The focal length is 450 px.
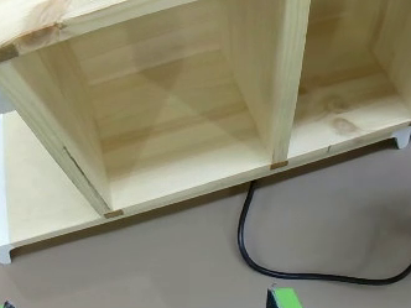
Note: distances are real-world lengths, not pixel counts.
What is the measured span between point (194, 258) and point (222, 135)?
0.471 feet

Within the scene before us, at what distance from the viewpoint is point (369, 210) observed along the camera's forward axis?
0.52 m

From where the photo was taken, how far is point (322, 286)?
1.562 ft

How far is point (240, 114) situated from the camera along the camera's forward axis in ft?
1.72

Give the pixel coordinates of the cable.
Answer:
(318,277)

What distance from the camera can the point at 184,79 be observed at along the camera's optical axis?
55.3 centimetres

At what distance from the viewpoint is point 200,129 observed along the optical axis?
51.5cm

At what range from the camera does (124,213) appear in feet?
1.55

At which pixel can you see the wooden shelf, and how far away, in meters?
(182,19), 0.511 meters

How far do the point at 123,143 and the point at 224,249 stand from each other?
167 mm

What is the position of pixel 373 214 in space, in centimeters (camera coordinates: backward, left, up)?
(-51.5, -20.4, -7.1)

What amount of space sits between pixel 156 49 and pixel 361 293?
376 millimetres

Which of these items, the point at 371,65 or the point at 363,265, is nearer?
the point at 363,265

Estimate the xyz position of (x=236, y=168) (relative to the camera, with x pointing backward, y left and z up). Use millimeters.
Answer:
(-484, -34, -16)

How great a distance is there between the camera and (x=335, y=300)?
1.533ft

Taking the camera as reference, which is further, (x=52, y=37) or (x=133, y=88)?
(x=133, y=88)

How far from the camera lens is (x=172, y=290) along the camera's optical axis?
48.3cm

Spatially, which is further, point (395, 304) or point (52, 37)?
point (395, 304)

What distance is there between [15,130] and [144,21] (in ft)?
0.73
